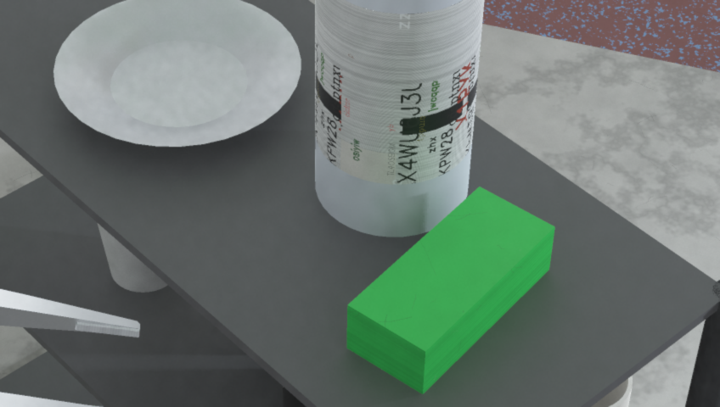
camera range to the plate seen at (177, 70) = 105.1 centimeters
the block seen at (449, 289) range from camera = 88.1 centimeters
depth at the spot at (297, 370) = 88.2 centimeters
